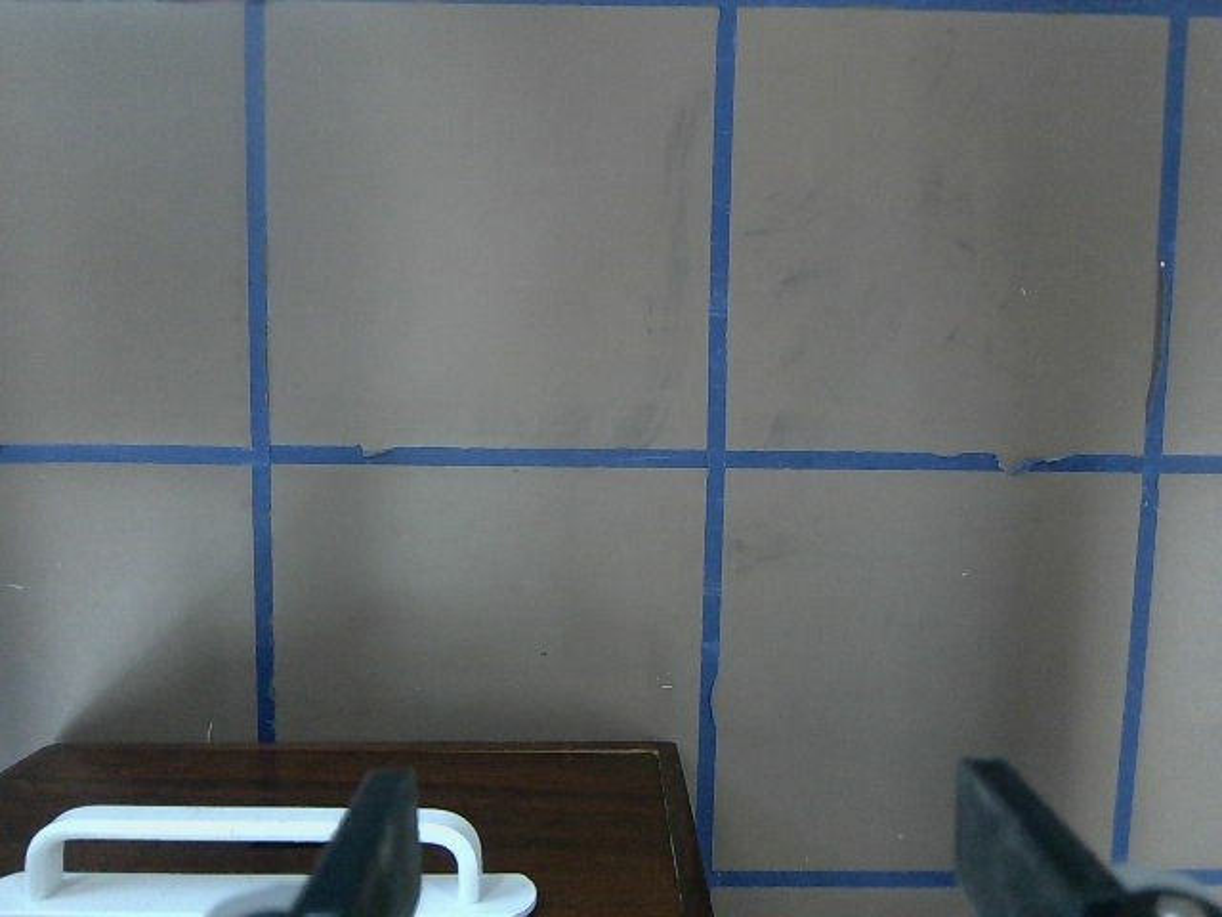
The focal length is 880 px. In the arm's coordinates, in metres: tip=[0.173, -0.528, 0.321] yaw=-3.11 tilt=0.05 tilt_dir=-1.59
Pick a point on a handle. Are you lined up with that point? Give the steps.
Handle: pixel (90, 822)
Spot straight below the gripper: (637, 540)
Offset right in the image ≈ -0.206 m
Offset up in the image ≈ -0.079 m
Image right, in the arm's axes = (cos(yaw), sin(yaw)) = (cos(-3.11), sin(-3.11)) = (-1.000, -0.032)
Image up, in the arm's axes = (-sin(yaw), cos(yaw)) = (0.032, -1.000)
Move = offset right · image right + offset up · image up = -0.206 · (-1.000, -0.032) + (-0.079) · (0.032, -1.000) = (0.203, 0.086) m
New position = tip + move = (0.173, -0.528) + (0.203, 0.086) = (0.376, -0.442) m
Length of the move = √(0.203² + 0.086²) = 0.220 m
Lined up (within 0.02 m)? 0.220 ≥ 0.02, so no
